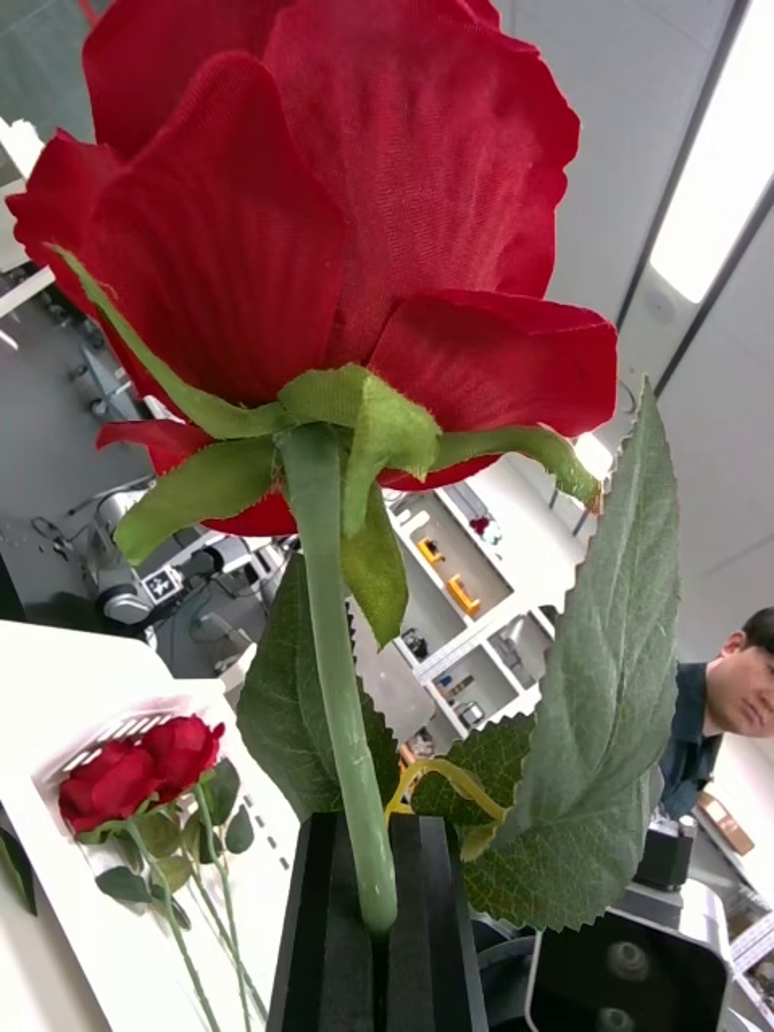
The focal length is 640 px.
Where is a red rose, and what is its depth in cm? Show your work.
Location: (120, 779)
Edges: (88, 762), (130, 815)
Span in pixels = sqrt((130 - 88)^2 + (815 - 762)^2) = 68 px
Real span ≈ 5.7 cm
Distance = focal length * real span / span in pixels = 640 * 5.7 / 68 = 53.6 cm
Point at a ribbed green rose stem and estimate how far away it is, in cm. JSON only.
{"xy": [313, 474], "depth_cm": 10.1}
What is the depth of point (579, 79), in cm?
265.6
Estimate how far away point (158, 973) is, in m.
0.502
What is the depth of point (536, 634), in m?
5.590
